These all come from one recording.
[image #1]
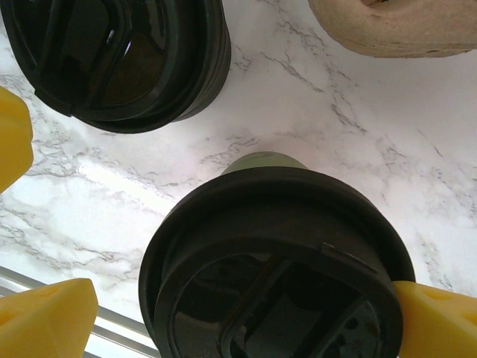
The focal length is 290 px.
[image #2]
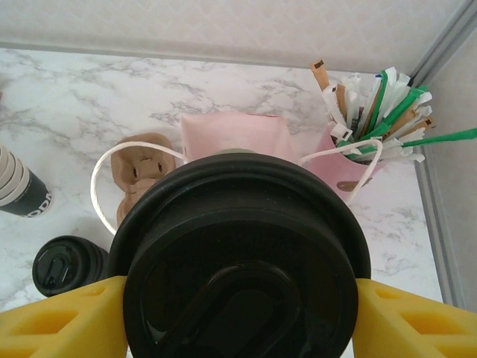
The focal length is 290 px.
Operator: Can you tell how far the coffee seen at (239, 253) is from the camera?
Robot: Roughly 8.0 centimeters.
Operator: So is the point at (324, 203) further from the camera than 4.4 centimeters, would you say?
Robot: Yes.
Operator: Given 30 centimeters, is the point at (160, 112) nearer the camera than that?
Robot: No.
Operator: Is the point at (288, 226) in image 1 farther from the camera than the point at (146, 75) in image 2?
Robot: No.
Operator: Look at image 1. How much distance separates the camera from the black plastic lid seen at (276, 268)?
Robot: Roughly 7.9 centimeters.
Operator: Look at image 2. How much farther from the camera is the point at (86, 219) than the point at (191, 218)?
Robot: Roughly 45.2 centimeters.
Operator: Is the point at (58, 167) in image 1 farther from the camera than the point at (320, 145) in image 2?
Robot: No.
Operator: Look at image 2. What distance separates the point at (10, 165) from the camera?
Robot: Roughly 41.4 centimeters.
